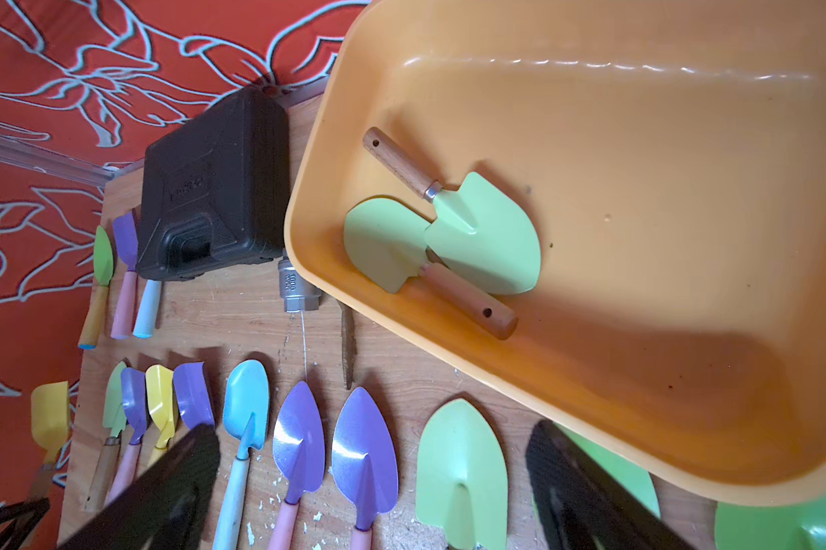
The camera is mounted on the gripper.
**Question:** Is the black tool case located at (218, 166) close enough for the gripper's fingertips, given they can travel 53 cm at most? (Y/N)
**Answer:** Y

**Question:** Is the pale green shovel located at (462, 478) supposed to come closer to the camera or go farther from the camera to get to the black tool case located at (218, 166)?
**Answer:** farther

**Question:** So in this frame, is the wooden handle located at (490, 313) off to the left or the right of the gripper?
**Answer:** right

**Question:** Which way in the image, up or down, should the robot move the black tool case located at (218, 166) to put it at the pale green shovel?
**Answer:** down

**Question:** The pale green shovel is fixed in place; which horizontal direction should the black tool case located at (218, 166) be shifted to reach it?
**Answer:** right

